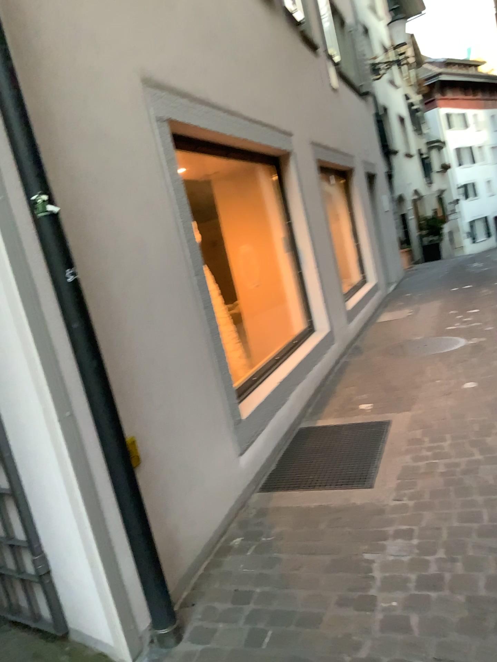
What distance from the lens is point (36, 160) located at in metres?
1.83

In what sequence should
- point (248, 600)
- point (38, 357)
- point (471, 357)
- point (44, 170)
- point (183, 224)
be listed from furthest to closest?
point (471, 357) > point (183, 224) > point (248, 600) > point (44, 170) > point (38, 357)

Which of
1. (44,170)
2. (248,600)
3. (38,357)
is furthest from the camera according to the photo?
(248,600)

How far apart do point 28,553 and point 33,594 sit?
0.19 metres

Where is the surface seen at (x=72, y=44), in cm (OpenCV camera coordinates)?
(-68, -109, 217)

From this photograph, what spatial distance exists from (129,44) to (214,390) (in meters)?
1.71

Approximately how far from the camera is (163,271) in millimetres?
2521

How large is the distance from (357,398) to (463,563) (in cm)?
217

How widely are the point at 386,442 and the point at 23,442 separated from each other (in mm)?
2101

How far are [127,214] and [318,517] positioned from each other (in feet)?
5.42

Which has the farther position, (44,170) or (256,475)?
(256,475)

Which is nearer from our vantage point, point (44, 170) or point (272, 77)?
point (44, 170)

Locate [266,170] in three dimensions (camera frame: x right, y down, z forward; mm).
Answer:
(158, -1249, 4516)

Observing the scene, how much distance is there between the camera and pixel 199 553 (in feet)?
8.04

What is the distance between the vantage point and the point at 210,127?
3.38 m

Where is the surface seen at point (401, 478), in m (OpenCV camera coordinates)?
(0.78, 0.79, 2.82)

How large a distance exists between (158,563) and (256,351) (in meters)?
1.90

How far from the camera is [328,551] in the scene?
7.70 feet

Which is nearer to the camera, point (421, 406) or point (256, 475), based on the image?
point (256, 475)

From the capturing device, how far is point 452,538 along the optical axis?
7.28ft

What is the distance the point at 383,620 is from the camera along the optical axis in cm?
188

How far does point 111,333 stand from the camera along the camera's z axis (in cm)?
213

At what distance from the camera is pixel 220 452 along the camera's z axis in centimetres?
278
